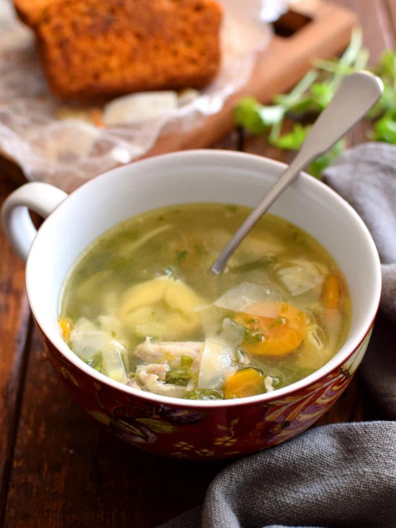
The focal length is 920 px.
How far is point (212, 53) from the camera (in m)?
0.528
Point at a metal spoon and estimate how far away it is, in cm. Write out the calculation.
Position in the image: (315, 145)
Endpoints: (212, 270), (372, 74)
Apparent size = √((372 − 212)² + (270 − 74)²) = 253 px
Physical size ≈ 10.3 cm
Depth = focal length × physical size / apparent size = 920 × 10.3 / 253 = 37.5 cm
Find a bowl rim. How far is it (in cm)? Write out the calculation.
Position in the image: (217, 402)
Endpoints: (30, 302), (379, 285)
Apparent size = √((379 − 30)² + (302 − 285)²) = 349 px
Physical size ≈ 11.7 cm
Depth = focal length × physical size / apparent size = 920 × 11.7 / 349 = 30.8 cm
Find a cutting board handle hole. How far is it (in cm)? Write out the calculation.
Position in the image: (290, 24)
Endpoints: (274, 30), (309, 17)
Apparent size = √((309 − 274)² + (30 − 17)²) = 37 px
Physical size ≈ 2.4 cm
Depth = focal length × physical size / apparent size = 920 × 2.4 / 37 = 59.7 cm
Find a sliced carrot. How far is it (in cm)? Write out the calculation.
Position in the image: (273, 329)
Endpoints: (245, 332), (307, 325)
Apparent size = √((307 − 245)² + (332 − 325)²) = 62 px
Physical size ≈ 2.3 cm
Depth = focal length × physical size / apparent size = 920 × 2.3 / 62 = 34.1 cm
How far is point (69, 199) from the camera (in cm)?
35.5
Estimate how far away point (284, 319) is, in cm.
35.3
